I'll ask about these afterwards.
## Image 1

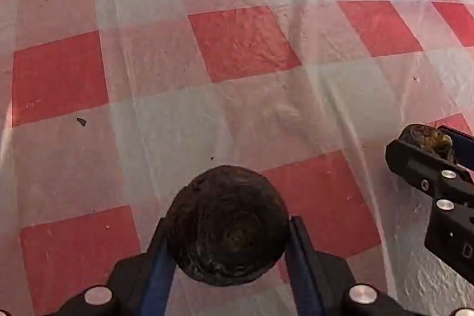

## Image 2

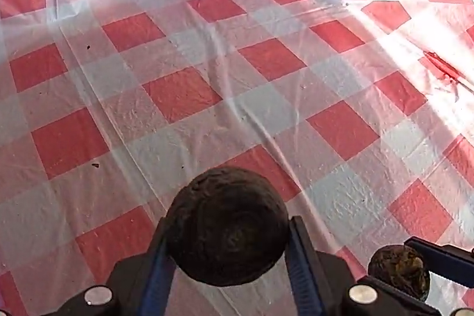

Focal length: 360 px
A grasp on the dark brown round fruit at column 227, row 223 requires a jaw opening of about 4 centimetres.
